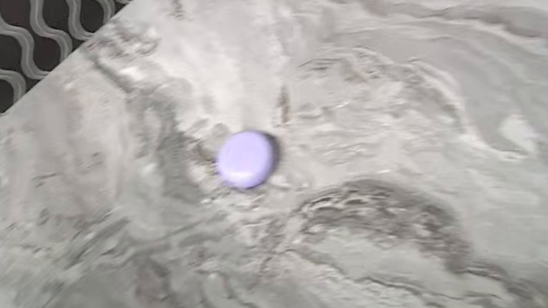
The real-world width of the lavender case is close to 5 cm.
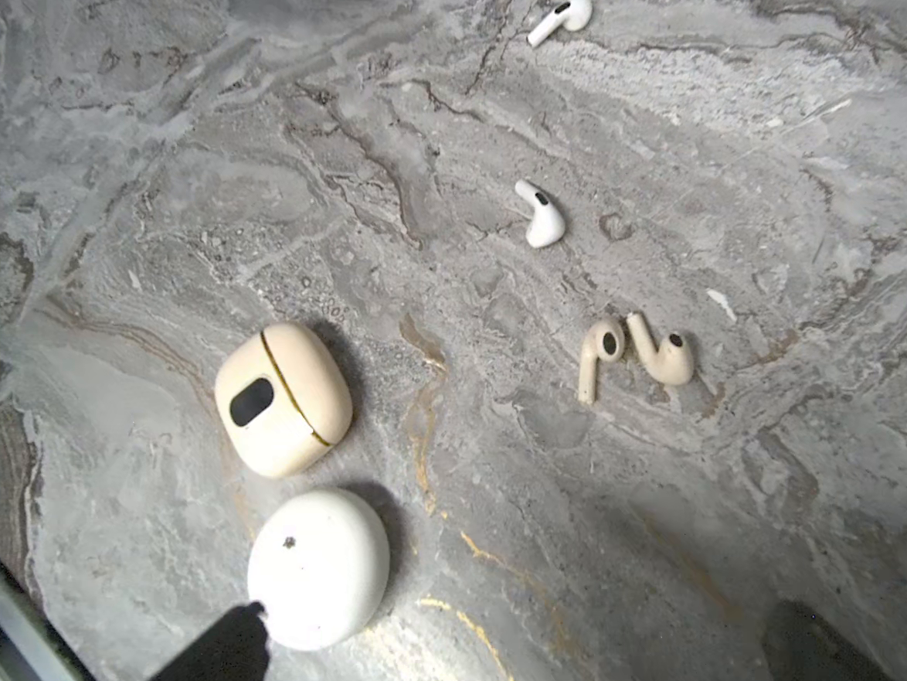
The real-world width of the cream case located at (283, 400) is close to 5 cm.
